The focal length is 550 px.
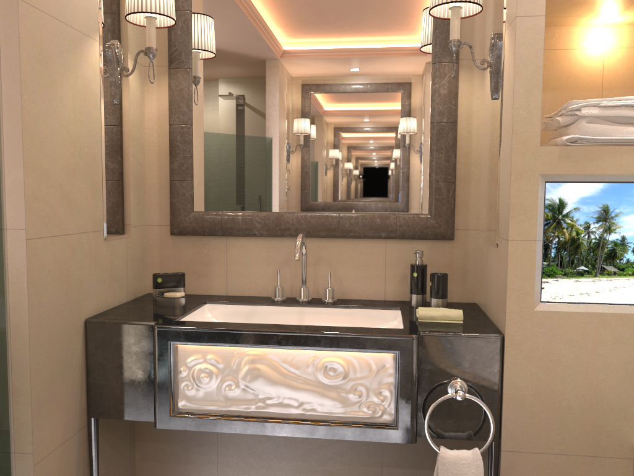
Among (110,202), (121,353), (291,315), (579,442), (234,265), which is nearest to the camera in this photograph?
(579,442)

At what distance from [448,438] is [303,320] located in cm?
67

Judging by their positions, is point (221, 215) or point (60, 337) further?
point (221, 215)

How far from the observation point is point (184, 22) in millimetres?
2142

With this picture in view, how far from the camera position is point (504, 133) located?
1.70 m

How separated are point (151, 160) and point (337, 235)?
0.82 metres

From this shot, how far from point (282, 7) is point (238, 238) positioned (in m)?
0.91

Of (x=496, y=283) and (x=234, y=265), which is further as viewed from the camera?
(x=234, y=265)

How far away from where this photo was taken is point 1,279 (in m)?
3.58

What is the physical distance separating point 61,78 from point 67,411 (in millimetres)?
1023

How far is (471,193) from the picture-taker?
6.88 feet

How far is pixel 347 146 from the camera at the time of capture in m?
2.12

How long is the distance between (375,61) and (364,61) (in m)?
0.04

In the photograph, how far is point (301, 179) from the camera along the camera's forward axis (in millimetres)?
2153

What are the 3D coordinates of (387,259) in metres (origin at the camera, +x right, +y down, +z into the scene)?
(0.28, 0.08, 2.15)

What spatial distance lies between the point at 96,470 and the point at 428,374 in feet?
3.76

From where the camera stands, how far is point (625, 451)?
1621 mm

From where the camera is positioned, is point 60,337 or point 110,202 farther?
point 110,202

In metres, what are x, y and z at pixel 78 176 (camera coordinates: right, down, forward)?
(-0.76, -0.20, 1.75)

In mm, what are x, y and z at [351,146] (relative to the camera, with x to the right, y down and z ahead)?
(135, -352, 2119)

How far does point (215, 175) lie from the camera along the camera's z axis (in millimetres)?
2193

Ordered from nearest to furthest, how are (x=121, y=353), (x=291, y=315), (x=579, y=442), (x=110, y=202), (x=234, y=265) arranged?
(x=579, y=442), (x=121, y=353), (x=110, y=202), (x=291, y=315), (x=234, y=265)

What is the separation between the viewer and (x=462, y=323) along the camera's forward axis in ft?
5.81
